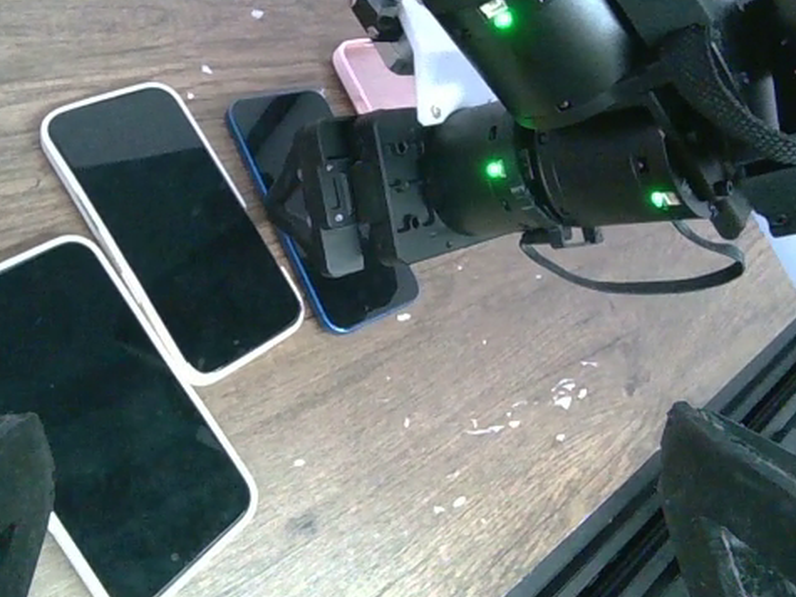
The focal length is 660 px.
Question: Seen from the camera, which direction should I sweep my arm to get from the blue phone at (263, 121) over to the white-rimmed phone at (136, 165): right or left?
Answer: left

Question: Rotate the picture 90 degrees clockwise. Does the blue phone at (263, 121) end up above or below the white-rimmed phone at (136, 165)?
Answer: below

